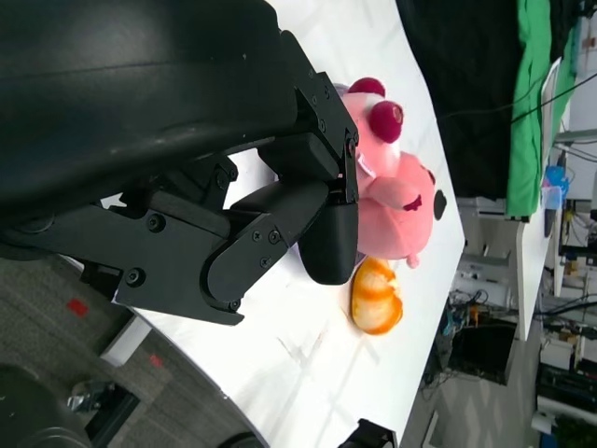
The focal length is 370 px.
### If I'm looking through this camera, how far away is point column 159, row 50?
6.4 centimeters

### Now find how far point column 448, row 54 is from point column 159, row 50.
94.3 centimeters

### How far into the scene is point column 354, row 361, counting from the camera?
50.7 centimeters

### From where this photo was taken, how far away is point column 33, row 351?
76.6 centimeters

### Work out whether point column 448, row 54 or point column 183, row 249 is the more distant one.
point column 448, row 54

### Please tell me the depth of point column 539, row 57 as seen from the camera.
86.9 centimeters

